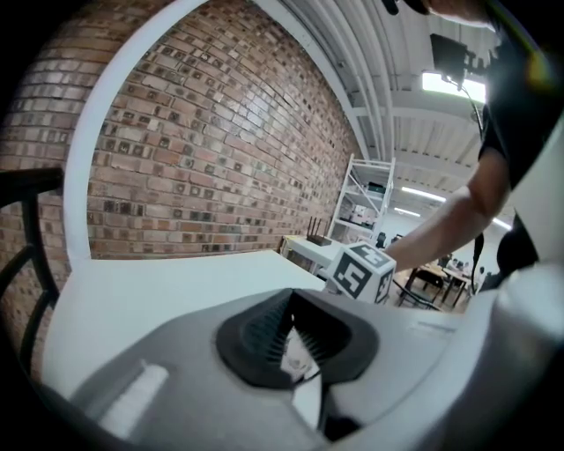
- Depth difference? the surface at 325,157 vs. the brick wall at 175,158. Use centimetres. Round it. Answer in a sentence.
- Compared with the brick wall at 175,158, the surface at 325,157 is farther from the lens by 85 centimetres.
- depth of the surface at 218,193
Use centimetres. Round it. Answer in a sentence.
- The surface at 218,193 appears at a camera distance of 64 centimetres.
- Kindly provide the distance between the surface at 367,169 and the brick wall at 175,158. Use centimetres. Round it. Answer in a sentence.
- As the crow flies, the surface at 367,169 to the brick wall at 175,158 is 207 centimetres.
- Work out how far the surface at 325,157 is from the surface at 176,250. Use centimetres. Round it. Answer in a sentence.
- A string stretched from the surface at 325,157 to the surface at 176,250 would measure 151 centimetres.
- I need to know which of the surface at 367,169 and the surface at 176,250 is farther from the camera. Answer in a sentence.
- Comparing how far the surface at 367,169 and the surface at 176,250 are from the camera, the farther is the surface at 367,169.
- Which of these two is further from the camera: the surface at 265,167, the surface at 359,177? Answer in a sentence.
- Between the surface at 265,167 and the surface at 359,177, the object deeper in the scene is the surface at 359,177.
